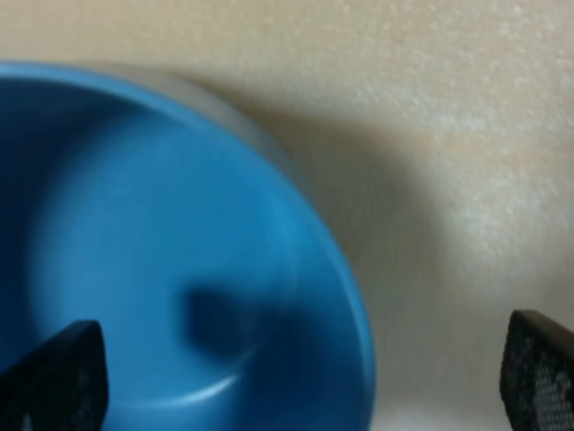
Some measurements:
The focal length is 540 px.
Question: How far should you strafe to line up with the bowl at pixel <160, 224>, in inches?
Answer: Left by 1.4in

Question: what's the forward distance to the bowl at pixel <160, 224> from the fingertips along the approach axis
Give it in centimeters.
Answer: 3.5cm

